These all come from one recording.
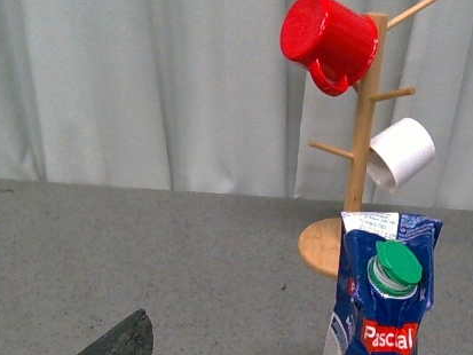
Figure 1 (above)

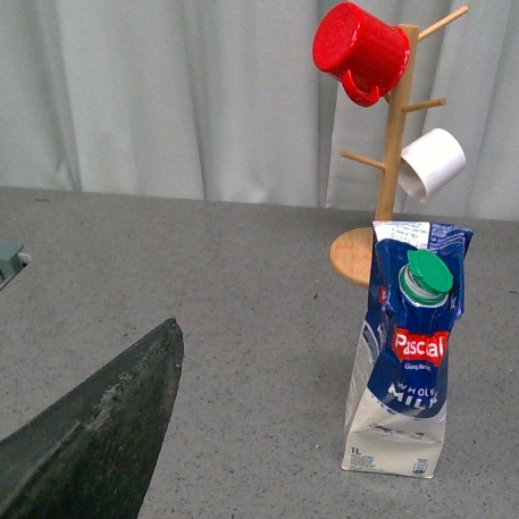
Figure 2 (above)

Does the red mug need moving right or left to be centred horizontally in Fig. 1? Left
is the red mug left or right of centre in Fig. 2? Right
